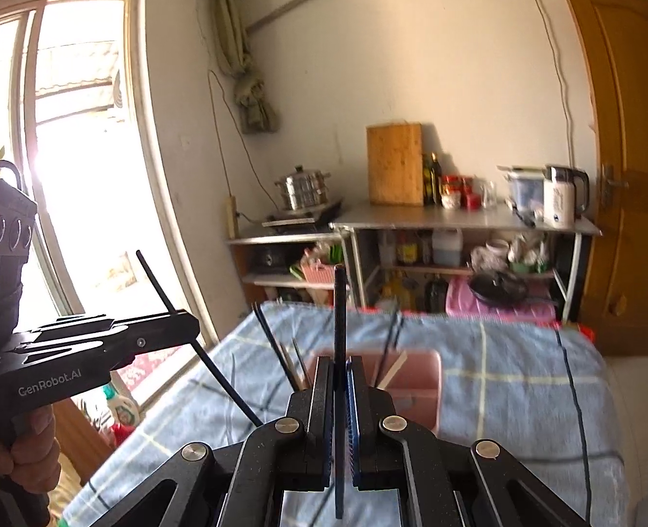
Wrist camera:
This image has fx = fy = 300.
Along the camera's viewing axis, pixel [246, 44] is 148 cm out.
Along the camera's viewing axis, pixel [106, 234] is 293 cm out.
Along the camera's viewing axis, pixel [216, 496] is 6 cm out.
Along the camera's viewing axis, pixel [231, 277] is 169 cm out.
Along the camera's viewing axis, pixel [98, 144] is 230 cm out.
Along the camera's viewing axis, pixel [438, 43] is 118 cm out.
